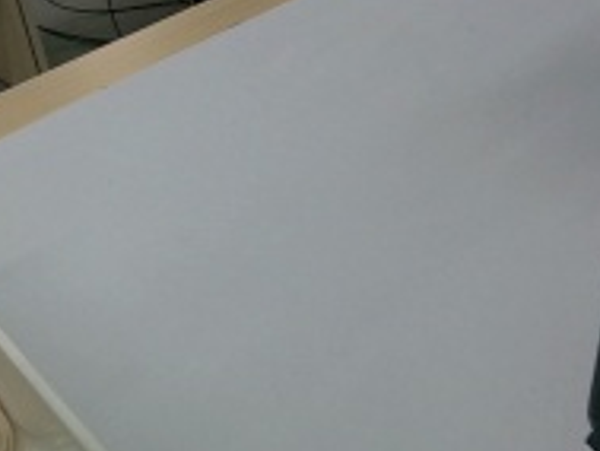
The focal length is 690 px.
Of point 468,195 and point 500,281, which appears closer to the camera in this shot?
point 500,281

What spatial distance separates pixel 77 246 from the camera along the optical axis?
32.9cm

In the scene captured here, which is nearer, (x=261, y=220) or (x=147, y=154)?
(x=261, y=220)

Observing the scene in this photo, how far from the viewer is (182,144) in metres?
0.397

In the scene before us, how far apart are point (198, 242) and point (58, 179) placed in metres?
0.102

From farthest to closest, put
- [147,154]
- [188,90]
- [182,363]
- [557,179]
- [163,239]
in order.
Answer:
1. [188,90]
2. [147,154]
3. [557,179]
4. [163,239]
5. [182,363]

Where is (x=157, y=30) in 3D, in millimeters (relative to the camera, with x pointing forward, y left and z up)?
(569, 120, 162)

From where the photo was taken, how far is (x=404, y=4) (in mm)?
529

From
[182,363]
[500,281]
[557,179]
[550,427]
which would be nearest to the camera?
[550,427]

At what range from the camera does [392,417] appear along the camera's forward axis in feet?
0.825

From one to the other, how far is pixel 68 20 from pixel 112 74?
5.886ft

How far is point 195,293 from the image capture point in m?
0.302

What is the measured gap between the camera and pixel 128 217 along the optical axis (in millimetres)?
346

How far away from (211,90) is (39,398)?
31.9cm

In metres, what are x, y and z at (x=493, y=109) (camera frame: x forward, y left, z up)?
(0.413, -0.110, 0.066)

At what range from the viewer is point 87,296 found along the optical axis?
301mm

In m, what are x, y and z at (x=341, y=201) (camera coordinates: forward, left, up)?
(0.350, -0.020, 0.012)

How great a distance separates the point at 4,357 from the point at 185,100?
0.982 feet

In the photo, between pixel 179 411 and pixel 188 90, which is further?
pixel 188 90

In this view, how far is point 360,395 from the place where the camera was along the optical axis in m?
0.259

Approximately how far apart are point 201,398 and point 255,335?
37 mm

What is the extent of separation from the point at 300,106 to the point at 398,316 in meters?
0.179

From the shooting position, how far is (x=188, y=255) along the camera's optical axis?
1.055 feet
